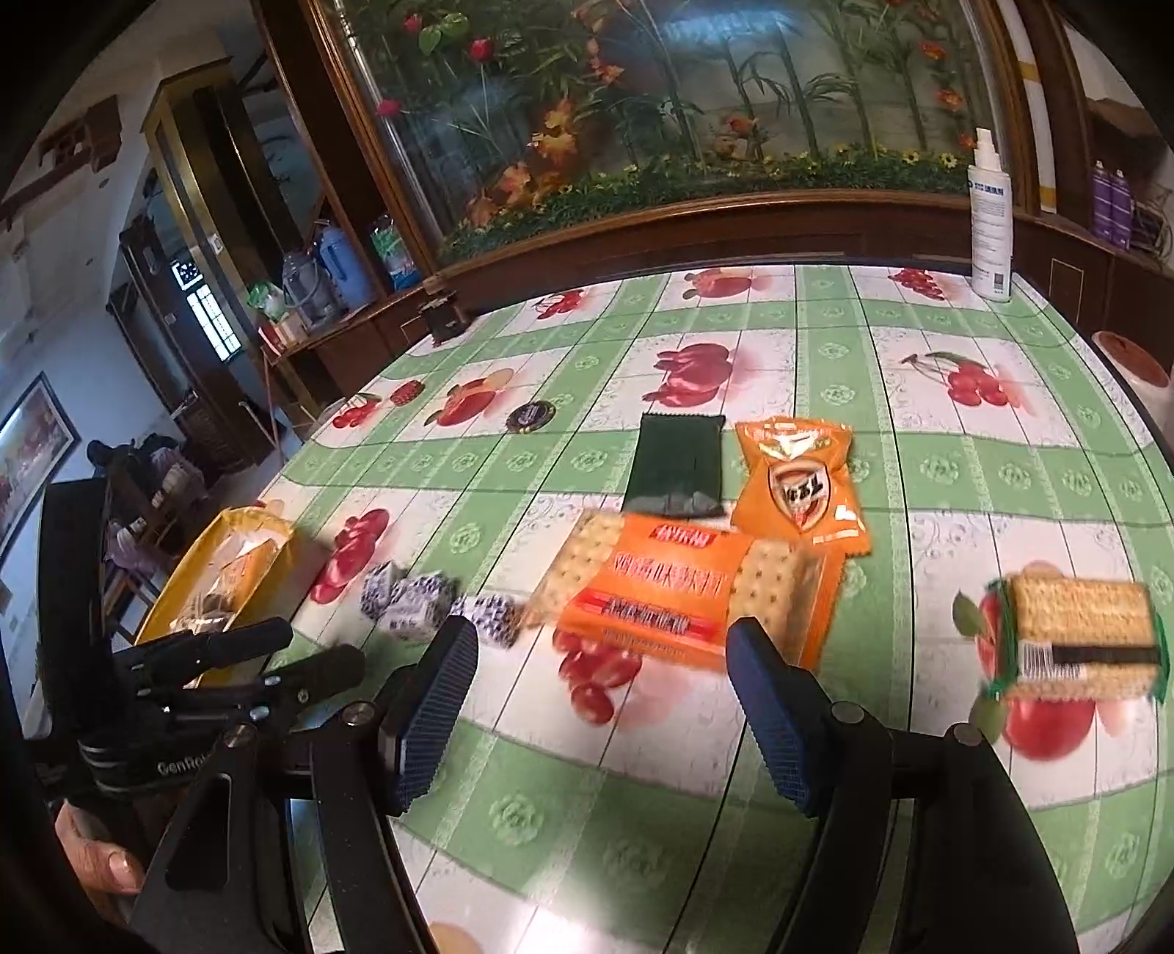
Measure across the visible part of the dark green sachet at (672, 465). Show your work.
True size ≈ 5.0 cm
Opposite edges: (632, 465), (722, 467)
Apparent size = √((722 − 632)² + (467 − 465)²) = 90 px
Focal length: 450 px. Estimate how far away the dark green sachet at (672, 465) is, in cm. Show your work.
Depth = focal length × true size / apparent size = 450 × 5.0 / 90 = 25.0 cm
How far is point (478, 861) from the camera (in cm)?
12.6
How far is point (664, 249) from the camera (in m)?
1.020
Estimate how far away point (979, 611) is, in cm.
13.0
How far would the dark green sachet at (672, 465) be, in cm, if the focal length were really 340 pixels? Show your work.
Depth = focal length × true size / apparent size = 340 × 5.0 / 90 = 18.9 cm
